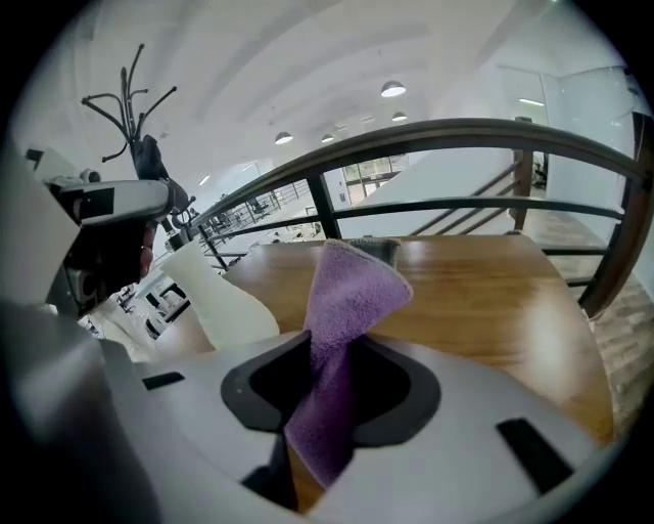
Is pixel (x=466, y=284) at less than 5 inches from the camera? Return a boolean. false
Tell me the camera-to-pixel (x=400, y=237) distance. 16.1 inches
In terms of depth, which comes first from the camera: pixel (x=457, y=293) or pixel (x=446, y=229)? pixel (x=457, y=293)
